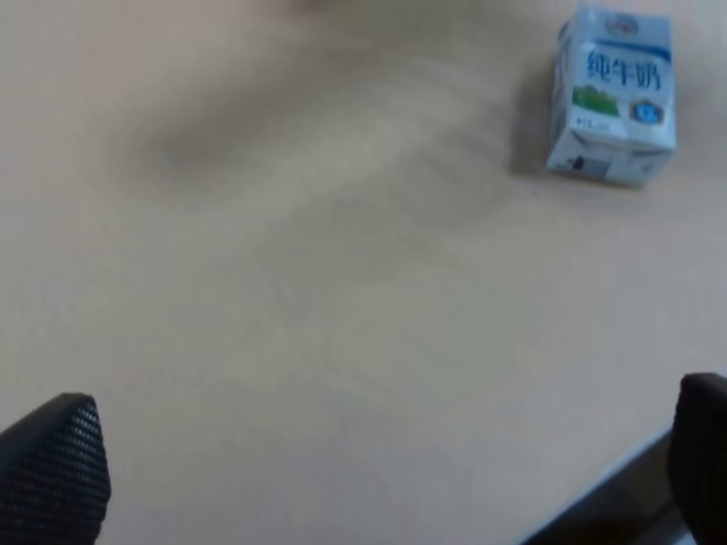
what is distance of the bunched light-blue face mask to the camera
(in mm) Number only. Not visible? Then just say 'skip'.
skip
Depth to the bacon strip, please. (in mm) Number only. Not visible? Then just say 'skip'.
skip
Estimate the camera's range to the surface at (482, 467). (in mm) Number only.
266
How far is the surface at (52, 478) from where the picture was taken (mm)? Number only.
102
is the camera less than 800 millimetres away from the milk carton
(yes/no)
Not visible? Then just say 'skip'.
yes
